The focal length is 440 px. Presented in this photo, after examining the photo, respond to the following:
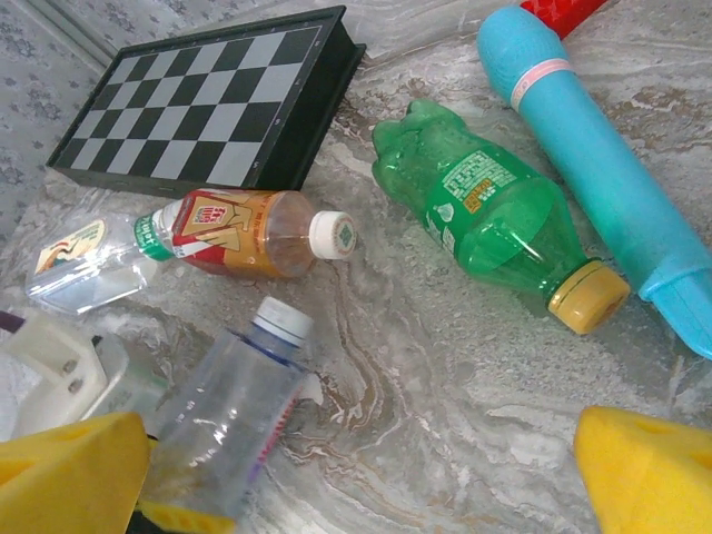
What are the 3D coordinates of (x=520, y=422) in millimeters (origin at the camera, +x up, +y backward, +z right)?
(-76, -211, 79)

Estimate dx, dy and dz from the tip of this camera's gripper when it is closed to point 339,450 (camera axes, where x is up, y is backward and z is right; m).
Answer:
(-0.068, -0.153, -0.011)

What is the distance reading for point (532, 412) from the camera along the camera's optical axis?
8.28 inches

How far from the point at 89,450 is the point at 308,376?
20.4 cm

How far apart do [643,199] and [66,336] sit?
0.894ft

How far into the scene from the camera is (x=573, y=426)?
20.0cm

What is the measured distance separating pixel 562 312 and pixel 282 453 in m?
0.179

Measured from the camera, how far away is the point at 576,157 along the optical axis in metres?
0.220

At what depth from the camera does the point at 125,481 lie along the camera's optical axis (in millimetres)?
86

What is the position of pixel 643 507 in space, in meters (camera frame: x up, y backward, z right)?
(-0.041, -0.073, 0.049)

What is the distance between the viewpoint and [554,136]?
0.233 meters

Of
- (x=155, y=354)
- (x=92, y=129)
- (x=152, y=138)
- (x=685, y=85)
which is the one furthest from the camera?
(x=92, y=129)

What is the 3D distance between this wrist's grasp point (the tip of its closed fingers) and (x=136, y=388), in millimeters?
138

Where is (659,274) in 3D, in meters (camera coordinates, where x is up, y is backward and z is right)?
(-0.003, -0.185, 0.130)

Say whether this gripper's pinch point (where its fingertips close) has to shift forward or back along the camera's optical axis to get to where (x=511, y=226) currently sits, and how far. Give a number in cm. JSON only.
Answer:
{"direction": "forward", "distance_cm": 10.3}

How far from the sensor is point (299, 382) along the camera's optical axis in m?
0.255

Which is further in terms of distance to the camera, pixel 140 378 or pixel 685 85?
pixel 685 85

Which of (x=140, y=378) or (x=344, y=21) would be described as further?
(x=344, y=21)

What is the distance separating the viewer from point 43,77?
2.084 feet

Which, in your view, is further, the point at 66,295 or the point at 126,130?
the point at 126,130

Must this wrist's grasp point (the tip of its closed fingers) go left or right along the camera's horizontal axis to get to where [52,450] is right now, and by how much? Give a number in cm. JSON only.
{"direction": "left", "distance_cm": 5.3}

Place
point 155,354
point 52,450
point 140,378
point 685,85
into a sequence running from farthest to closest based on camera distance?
point 155,354
point 685,85
point 140,378
point 52,450

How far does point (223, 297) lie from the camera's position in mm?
340

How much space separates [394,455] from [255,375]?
8.6 centimetres

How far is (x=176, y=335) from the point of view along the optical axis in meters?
0.347

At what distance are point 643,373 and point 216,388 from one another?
207mm

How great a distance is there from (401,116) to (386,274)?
0.436ft
